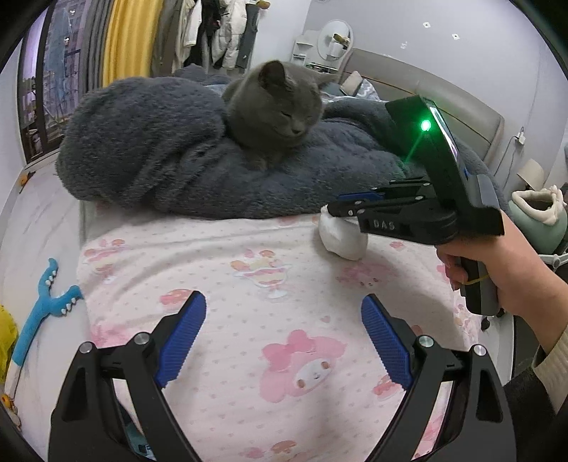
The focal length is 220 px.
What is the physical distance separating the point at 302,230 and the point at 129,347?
8.69 inches

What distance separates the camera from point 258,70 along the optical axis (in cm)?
19.3

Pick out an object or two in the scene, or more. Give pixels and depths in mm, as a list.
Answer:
- soft white crumpled wad (342,238): 217 mm
- pink cartoon-print bedsheet (269,320): 161 mm

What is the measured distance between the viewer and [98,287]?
0.146 meters

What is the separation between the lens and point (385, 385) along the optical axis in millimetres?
130

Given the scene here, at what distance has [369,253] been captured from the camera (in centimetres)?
25.6

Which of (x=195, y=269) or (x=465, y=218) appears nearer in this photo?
(x=465, y=218)

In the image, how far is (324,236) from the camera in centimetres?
23.1

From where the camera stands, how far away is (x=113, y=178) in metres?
0.161

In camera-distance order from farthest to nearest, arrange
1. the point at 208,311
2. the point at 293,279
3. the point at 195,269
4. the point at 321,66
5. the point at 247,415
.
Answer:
the point at 321,66, the point at 293,279, the point at 195,269, the point at 208,311, the point at 247,415

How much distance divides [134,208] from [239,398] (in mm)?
230

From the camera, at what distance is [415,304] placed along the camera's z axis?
0.664ft

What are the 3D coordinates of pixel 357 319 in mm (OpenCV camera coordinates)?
(67, 75, 178)

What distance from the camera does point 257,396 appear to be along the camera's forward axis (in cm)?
11.6

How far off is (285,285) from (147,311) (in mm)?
123

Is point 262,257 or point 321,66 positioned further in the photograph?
point 321,66

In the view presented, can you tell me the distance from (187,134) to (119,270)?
5.82 inches

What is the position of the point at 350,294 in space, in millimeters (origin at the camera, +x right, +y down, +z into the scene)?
(67, 58, 201)
